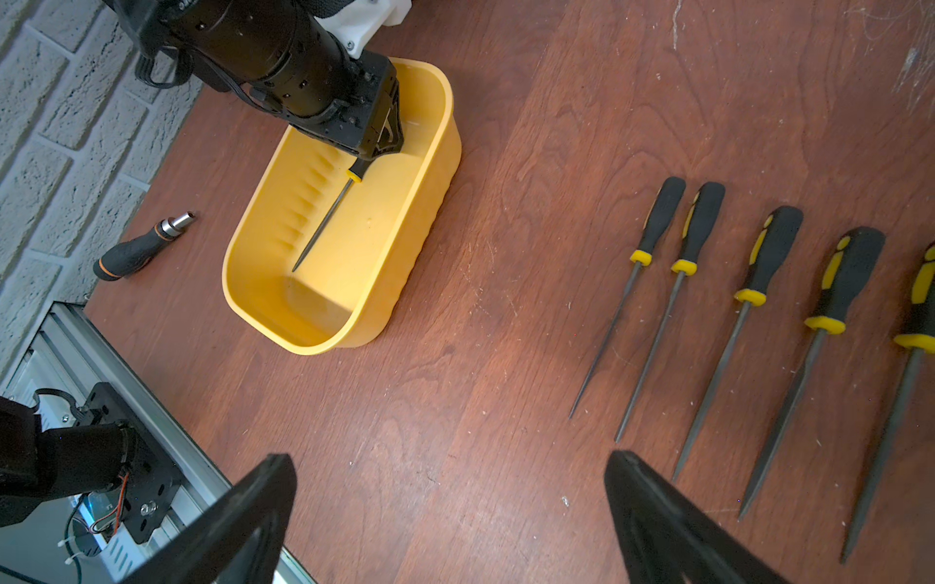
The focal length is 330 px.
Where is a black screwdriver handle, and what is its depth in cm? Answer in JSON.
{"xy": [136, 250], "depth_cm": 43.3}
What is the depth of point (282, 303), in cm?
33.1
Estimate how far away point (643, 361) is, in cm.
22.6
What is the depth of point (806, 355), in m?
0.195
